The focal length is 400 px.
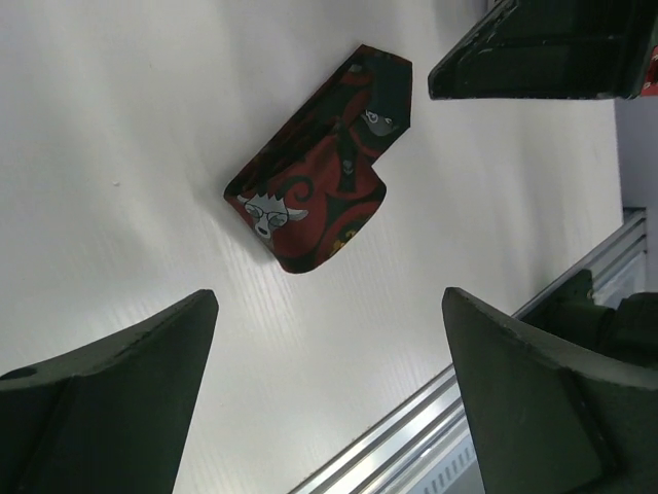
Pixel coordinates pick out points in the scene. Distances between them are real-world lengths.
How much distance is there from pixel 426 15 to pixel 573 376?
0.38 metres

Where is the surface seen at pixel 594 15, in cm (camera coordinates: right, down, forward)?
(11.2, -9.7, 16.8)

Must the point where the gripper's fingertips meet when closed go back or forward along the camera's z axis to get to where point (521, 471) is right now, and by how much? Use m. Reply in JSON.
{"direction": "back", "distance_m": 0.060}

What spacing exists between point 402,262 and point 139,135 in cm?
23.8

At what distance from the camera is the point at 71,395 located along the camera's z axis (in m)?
0.07

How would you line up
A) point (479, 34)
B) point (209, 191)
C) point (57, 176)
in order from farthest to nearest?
point (209, 191), point (57, 176), point (479, 34)

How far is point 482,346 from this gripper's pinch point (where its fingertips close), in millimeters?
60

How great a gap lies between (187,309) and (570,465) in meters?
0.10

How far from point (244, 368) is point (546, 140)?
0.44 meters

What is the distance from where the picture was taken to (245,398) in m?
0.29

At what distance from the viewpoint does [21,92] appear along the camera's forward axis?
20.9 cm

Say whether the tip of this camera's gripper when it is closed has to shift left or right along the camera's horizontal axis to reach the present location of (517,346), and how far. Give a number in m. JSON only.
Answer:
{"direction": "right", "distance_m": 0.044}

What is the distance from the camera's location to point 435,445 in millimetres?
414

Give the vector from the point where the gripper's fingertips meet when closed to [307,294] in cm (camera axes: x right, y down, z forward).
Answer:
(-1.6, 2.1, 16.8)

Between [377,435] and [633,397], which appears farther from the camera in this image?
[377,435]

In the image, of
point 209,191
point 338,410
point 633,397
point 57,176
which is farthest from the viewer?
point 338,410

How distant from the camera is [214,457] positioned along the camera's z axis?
28.5 cm

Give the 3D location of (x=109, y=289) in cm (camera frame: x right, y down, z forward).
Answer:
(-13.2, 2.6, 24.0)

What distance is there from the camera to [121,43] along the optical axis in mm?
232

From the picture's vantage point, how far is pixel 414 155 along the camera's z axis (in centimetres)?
36.9

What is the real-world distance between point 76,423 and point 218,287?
0.21m

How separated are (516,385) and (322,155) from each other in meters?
0.18

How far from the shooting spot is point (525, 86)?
0.18m

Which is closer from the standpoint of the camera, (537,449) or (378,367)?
(537,449)

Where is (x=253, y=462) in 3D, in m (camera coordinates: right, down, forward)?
(-0.058, 0.165, 0.302)

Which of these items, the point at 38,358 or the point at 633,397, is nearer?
the point at 633,397

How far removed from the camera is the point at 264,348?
0.30 metres
